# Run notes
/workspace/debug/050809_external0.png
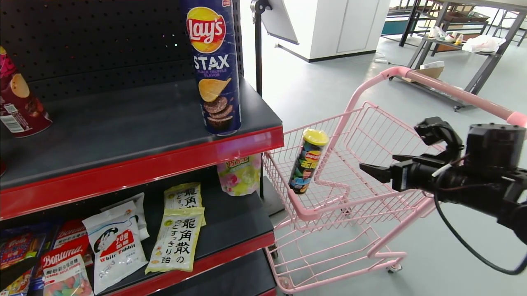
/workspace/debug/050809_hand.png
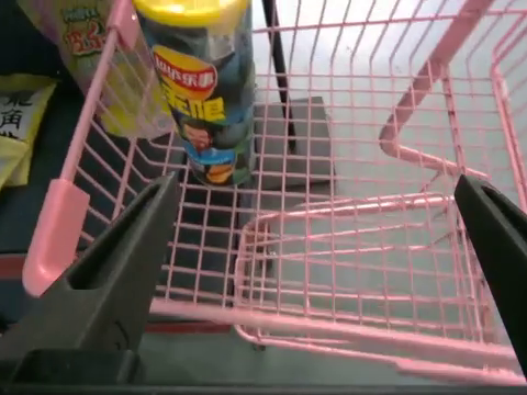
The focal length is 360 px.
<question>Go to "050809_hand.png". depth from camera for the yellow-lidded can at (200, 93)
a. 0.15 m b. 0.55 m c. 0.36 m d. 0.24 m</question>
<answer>d. 0.24 m</answer>
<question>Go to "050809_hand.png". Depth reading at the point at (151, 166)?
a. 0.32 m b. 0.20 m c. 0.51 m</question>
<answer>c. 0.51 m</answer>
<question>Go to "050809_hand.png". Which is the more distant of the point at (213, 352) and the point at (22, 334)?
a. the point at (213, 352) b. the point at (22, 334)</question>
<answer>a. the point at (213, 352)</answer>
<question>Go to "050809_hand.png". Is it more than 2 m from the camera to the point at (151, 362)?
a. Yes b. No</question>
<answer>b. No</answer>
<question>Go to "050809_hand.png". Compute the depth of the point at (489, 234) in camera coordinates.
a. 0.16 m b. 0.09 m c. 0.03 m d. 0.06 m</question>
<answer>b. 0.09 m</answer>
